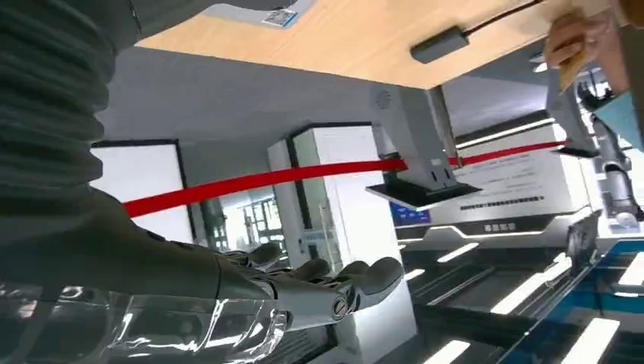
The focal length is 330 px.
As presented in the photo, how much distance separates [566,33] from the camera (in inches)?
16.95

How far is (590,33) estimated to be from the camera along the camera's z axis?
42.0 cm

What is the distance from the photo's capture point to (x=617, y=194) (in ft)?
5.153

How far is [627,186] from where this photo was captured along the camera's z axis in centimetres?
154.2
